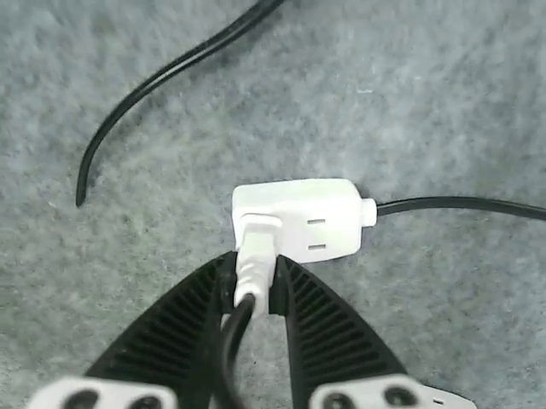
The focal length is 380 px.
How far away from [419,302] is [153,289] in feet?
0.428

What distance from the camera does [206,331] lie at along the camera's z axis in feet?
0.313

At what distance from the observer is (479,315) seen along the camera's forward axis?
196 millimetres

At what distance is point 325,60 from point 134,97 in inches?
2.86

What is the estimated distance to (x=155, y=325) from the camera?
9.3 cm

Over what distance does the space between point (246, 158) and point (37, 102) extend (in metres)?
0.083

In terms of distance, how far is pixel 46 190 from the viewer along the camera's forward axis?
16.4cm

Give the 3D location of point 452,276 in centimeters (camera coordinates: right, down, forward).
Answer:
(8.3, 3.4, 18.6)

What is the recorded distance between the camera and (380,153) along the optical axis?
6.30 inches

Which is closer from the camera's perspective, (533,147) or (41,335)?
(533,147)

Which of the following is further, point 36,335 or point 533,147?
point 36,335

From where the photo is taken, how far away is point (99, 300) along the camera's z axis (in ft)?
0.613

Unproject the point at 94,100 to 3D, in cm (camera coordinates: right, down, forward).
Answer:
(-7.2, -4.1, 14.9)

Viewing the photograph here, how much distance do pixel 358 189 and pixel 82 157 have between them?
11.6 centimetres

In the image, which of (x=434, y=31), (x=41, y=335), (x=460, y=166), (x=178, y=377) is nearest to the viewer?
(x=178, y=377)

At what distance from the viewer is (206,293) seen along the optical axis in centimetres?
10.9

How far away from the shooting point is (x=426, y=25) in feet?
0.463
